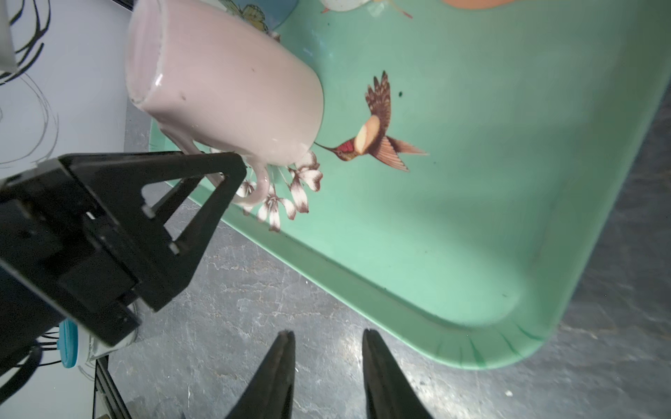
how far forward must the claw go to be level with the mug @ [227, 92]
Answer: 8.4 centimetres
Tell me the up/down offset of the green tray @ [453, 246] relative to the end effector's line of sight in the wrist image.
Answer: Up: 1.2 centimetres
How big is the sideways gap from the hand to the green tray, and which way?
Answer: Right: 6.9 centimetres
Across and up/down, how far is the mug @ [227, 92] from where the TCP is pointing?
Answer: Left: 5.9 centimetres / up: 8.4 centimetres
